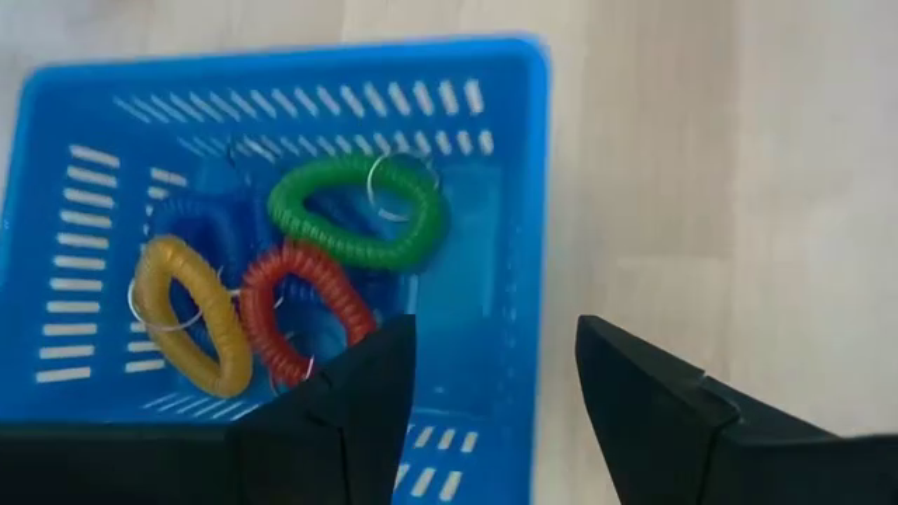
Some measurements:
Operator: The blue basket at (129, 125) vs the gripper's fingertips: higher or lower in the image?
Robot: higher
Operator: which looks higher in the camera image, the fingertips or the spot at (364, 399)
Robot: the fingertips
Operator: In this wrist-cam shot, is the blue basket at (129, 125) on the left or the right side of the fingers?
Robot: left
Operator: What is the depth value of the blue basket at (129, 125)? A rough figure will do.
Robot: approx. 15 cm
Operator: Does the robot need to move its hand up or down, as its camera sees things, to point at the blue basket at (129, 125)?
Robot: up
